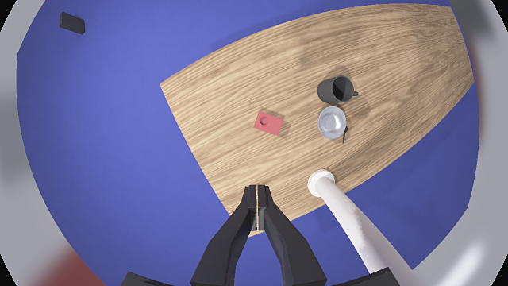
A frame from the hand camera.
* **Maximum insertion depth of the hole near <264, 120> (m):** 0.008 m
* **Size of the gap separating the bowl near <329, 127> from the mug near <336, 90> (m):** 0.009 m
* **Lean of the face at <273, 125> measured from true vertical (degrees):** 90 degrees
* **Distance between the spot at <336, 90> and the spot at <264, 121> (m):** 0.237 m
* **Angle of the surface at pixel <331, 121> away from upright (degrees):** 89 degrees
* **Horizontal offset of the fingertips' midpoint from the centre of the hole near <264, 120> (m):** 0.049 m
